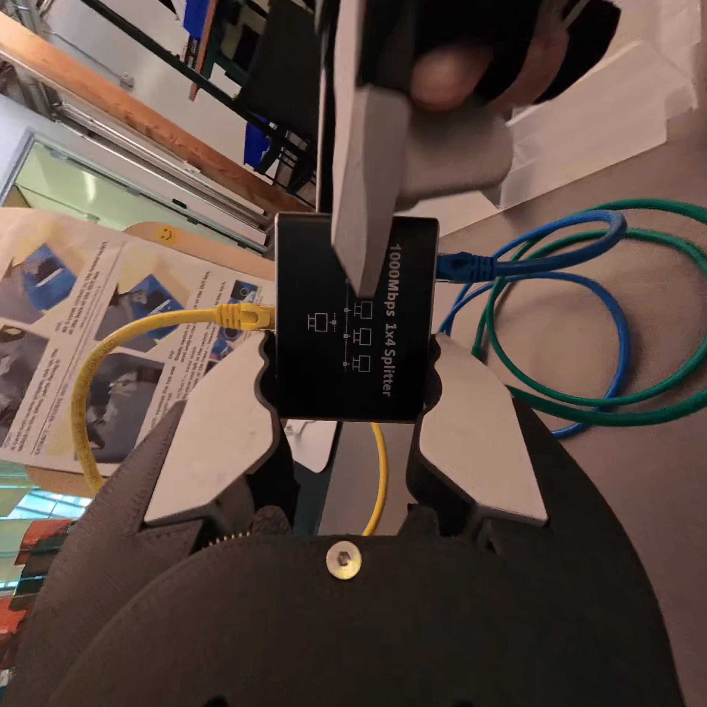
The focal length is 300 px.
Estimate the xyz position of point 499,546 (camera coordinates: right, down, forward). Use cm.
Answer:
(2.7, 3.6, 5.5)

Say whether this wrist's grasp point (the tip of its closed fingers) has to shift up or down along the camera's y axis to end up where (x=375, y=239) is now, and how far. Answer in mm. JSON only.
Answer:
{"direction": "up", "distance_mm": 27}

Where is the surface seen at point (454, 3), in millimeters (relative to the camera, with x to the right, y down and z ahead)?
(26, -90, 76)

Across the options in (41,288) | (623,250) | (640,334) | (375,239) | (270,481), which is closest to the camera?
(270,481)

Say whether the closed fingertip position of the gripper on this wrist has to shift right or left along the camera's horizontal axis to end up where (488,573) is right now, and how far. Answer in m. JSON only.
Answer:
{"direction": "right", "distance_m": 0.023}

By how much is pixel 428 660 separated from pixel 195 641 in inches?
1.27

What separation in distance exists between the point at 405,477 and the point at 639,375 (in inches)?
9.04

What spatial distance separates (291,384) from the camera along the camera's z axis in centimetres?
12.3

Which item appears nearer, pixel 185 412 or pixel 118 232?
pixel 185 412

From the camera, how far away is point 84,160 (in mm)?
3081

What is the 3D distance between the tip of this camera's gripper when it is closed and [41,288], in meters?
0.422

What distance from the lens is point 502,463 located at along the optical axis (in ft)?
0.230

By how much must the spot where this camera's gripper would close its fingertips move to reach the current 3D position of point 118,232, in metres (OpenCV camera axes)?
(-0.294, -0.142, 0.227)

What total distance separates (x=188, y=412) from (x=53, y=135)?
15.139ft

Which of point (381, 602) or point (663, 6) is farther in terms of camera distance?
point (663, 6)

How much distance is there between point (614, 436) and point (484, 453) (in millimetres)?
207

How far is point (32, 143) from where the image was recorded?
2.880 metres

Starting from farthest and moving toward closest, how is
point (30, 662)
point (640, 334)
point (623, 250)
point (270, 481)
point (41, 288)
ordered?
1. point (41, 288)
2. point (623, 250)
3. point (640, 334)
4. point (270, 481)
5. point (30, 662)

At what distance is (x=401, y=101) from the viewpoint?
78 mm

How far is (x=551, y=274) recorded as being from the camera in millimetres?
267

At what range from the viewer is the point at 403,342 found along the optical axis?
11.9cm

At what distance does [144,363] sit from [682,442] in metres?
0.495

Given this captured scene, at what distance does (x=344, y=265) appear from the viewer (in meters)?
0.104

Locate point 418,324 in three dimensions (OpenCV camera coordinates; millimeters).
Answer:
(26, -11, 117)

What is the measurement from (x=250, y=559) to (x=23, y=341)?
0.458 m

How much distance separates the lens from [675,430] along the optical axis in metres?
0.188

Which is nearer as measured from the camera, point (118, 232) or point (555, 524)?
point (555, 524)
